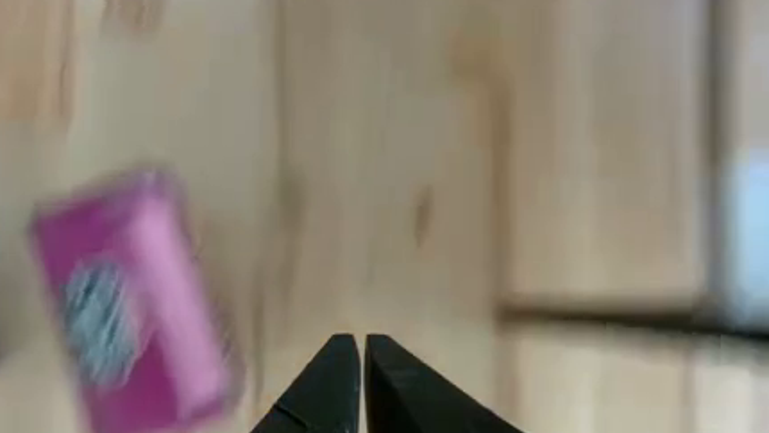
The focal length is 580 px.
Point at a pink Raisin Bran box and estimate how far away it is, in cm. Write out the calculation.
Location: (143, 331)
Opposite edges: (100, 186), (172, 432)
Apparent size = √((172 − 100)² + (432 − 186)²) = 256 px
True size ≈ 7.0 cm
Distance = focal length × true size / apparent size = 580 × 7.0 / 256 = 15.9 cm
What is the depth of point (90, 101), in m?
0.279
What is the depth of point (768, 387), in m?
0.311
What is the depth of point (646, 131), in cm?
30.8
